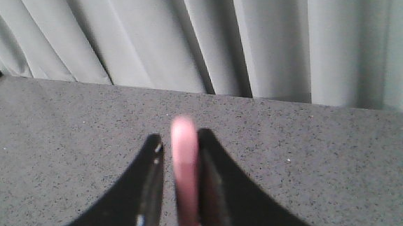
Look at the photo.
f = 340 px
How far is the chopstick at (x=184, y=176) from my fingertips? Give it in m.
0.020 m, roughly.
